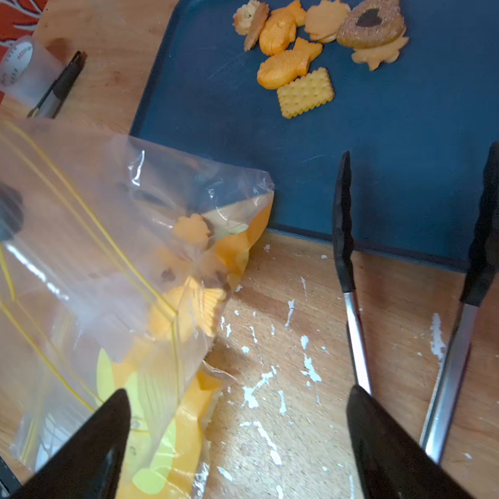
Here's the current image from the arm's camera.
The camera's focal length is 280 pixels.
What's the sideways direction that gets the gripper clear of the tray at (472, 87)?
Left
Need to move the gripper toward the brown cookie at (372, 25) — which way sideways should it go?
Right
